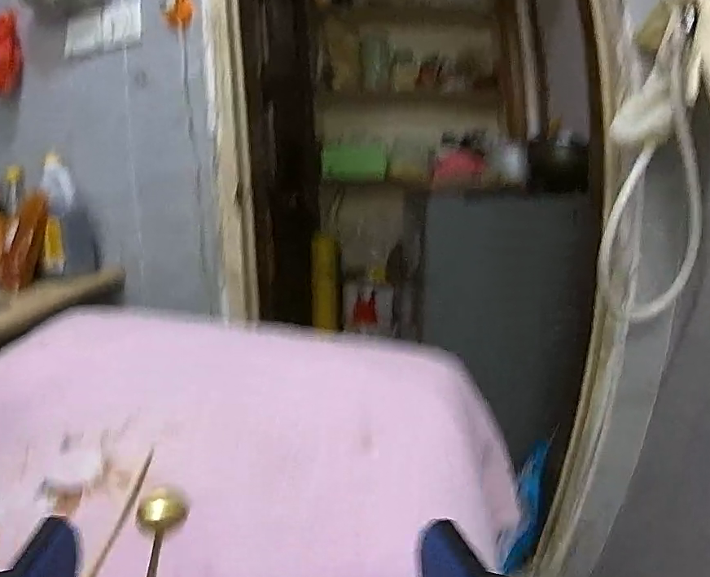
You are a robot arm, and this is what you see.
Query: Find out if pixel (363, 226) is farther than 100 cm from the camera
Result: yes
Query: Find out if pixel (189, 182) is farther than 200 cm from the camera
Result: no
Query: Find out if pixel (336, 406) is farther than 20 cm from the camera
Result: yes
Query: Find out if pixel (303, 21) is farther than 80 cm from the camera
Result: yes
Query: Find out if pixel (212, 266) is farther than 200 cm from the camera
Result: no
